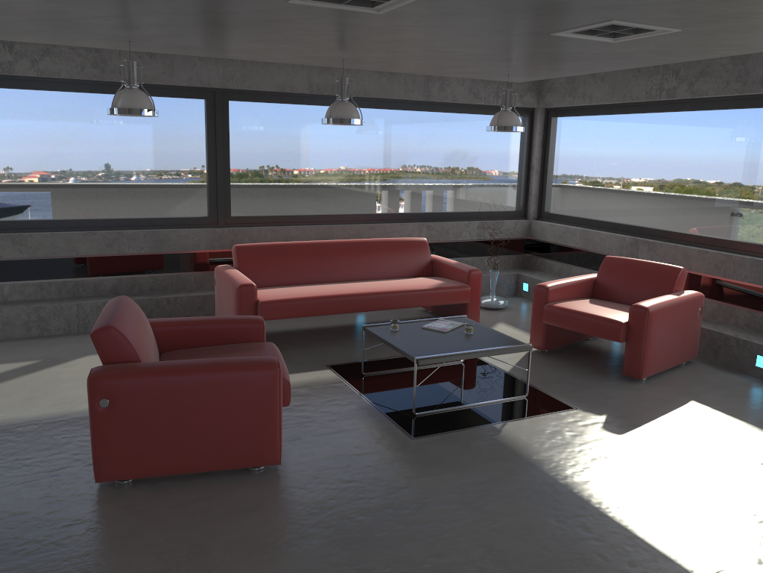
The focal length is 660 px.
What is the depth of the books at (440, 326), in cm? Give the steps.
Edges: (422, 327), (464, 323)
Physical size ≈ 35.6 cm
Size in the image = sqrt((464 - 422)^2 + (327 - 323)^2) = 42 px
Depth = focal length * physical size / size in the image = 660 * 35.6 / 42 = 559.4 cm
